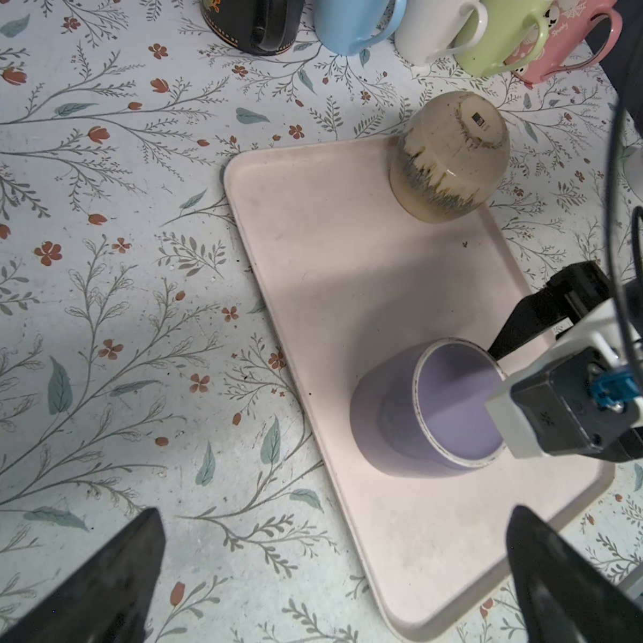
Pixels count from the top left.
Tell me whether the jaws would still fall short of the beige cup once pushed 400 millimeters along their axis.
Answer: Nope.
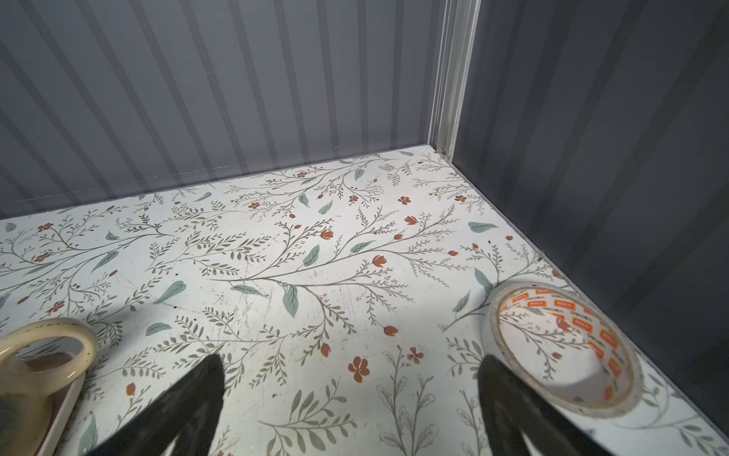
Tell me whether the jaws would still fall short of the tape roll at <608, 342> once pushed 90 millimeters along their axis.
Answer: Nope.
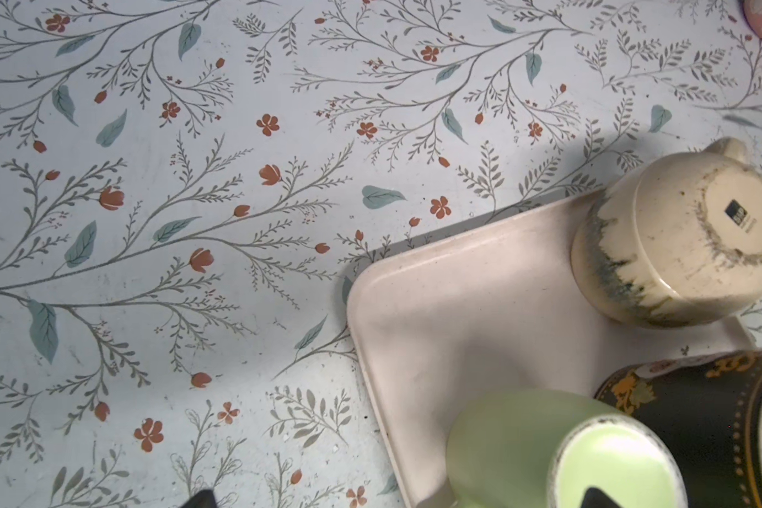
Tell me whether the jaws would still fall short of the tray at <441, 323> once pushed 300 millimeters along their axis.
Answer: Nope.
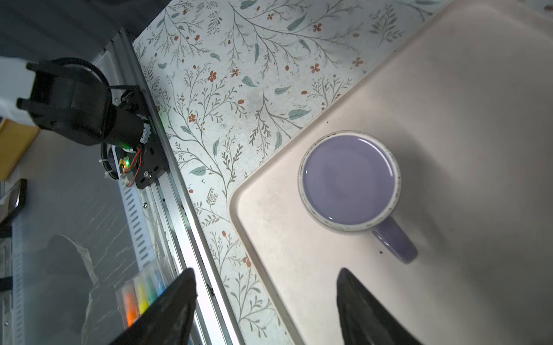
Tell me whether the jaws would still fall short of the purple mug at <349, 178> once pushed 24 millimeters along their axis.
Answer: Yep.
